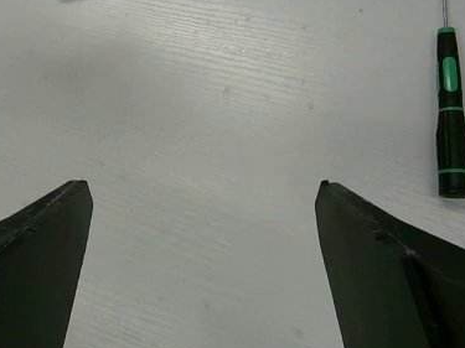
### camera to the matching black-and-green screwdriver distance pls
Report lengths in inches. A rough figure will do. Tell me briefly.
Maybe 10 inches.

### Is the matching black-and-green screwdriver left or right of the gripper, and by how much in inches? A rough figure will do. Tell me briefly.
About 5 inches right, I think.

